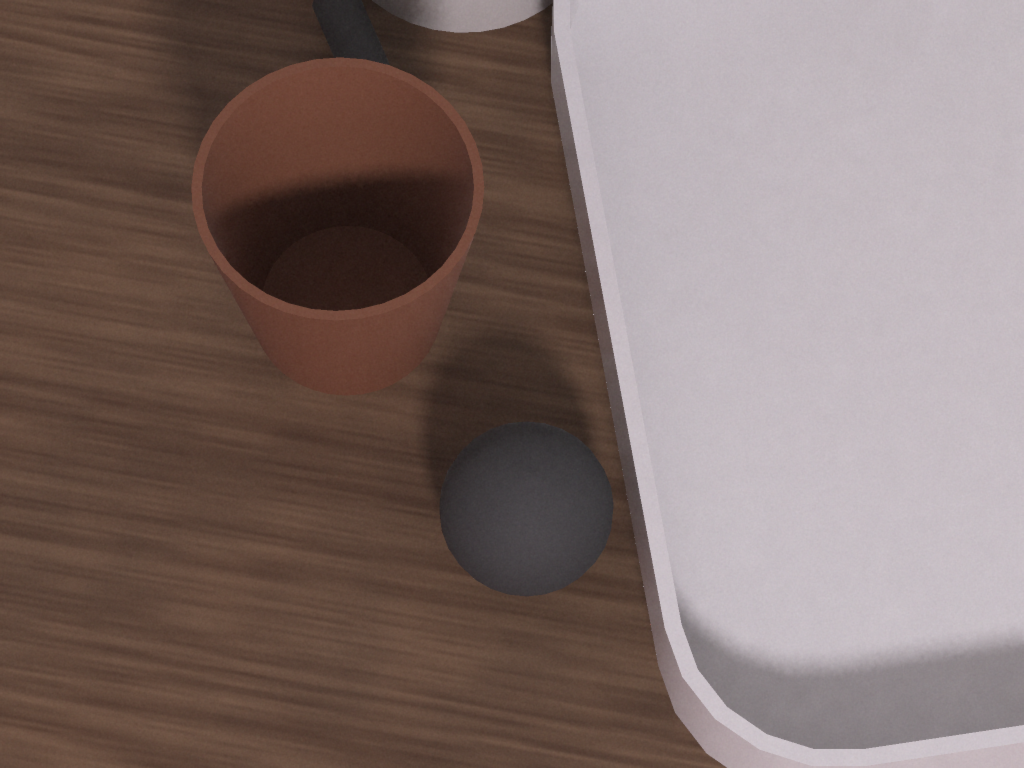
<question>What's the range from the camera to the cup at pixel [340, 217] (centimetres)? Just the number.</question>
<answer>104.6</answer>
<question>Please verify whether the lens is less than 70 cm from point [462, 581]. True or false?</question>
<answer>false</answer>
<question>How long would a straight line from point [831, 191] to the ball at pixel [526, 508] be (centimetres)? Just the number.</question>
<answer>16.8</answer>
<question>What distance separates point [754, 213] from the camera (centimetres)? Just the number.</question>
<answer>105.5</answer>
<question>please estimate depth for the ball at pixel [526, 508]
[centimetres] Just the number.</question>
<answer>96.5</answer>
